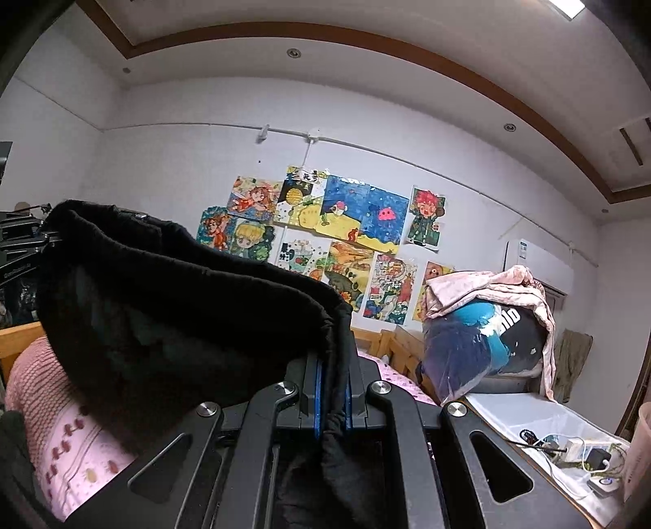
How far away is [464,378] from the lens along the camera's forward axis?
579 millimetres

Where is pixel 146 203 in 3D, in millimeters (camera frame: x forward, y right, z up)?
(1372, -1276, 504)

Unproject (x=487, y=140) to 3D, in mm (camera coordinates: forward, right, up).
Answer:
(1442, 1236, 1035)

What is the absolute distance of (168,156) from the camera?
1.36 m

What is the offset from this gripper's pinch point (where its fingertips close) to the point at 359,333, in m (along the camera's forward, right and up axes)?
(1.243, 0.179, -0.289)

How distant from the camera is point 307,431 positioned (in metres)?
0.07

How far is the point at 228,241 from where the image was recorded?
1.40 metres

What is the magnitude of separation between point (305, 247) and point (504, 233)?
1402 millimetres

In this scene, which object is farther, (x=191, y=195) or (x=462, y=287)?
(x=191, y=195)

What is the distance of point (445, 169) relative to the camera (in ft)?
4.69

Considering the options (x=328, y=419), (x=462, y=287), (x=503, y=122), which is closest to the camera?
(x=328, y=419)

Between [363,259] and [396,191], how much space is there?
0.47 meters

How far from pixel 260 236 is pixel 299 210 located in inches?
10.66

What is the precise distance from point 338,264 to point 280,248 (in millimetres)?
341

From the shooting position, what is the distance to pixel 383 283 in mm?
1432

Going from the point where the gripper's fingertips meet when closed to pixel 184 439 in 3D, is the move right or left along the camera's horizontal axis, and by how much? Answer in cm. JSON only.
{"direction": "left", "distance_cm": 4.2}

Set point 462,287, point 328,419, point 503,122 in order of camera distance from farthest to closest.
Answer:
1. point 503,122
2. point 462,287
3. point 328,419

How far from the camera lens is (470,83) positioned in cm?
100.2

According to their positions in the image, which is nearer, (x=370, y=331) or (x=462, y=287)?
(x=462, y=287)

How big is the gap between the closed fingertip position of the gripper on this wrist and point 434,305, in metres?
0.73

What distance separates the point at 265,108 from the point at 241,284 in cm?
172.1

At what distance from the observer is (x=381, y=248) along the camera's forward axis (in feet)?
4.68

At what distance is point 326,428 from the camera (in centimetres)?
7.0

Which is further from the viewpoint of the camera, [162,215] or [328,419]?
[162,215]

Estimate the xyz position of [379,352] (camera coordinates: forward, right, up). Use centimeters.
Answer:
(133.6, 29.0, -43.1)

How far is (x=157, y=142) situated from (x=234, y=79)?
73.5cm

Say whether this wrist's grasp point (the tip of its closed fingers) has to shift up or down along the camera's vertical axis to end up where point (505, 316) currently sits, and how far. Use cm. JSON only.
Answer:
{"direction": "down", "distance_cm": 8.8}
